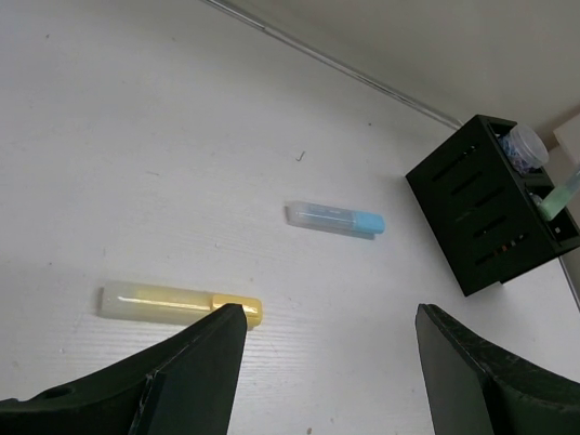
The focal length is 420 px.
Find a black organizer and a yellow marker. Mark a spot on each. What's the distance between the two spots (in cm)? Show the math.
Black organizer: at (492, 235), depth ≈ 50.2 cm
Yellow marker: at (134, 302), depth ≈ 29.6 cm
Offset in the image plane ≈ 32.9 cm
Depth offset = 50.2 - 29.6 = 20.6 cm
Total distance = √(offset in the image plane² + depth offset²) = √(32.9² + 20.6²) = 38.8 cm
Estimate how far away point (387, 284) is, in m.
0.470
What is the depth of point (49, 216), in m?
0.294
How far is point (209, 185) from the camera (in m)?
0.386
